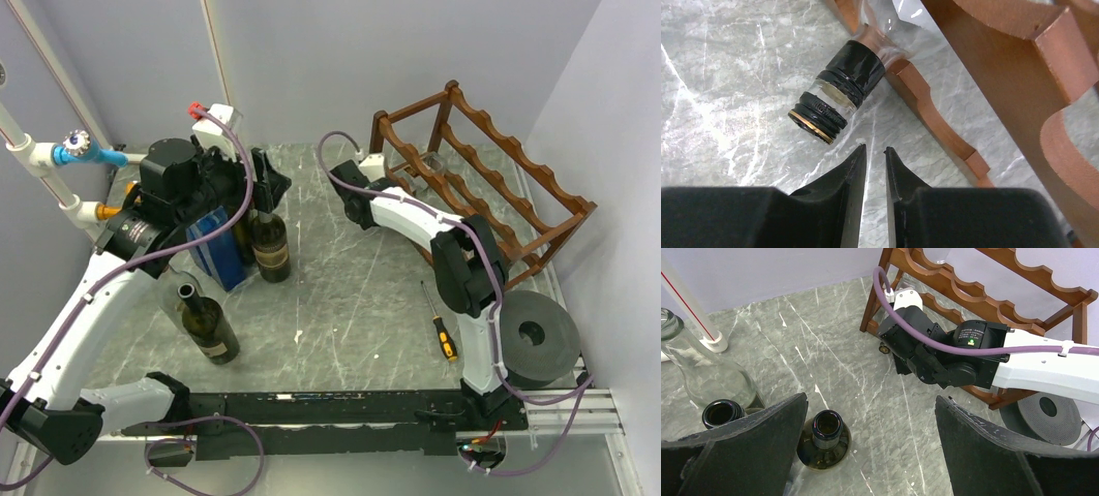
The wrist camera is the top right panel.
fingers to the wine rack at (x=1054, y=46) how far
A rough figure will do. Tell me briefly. The straight-line distance between the gripper tips and the wine rack at (x=1054, y=46) is 11 cm.
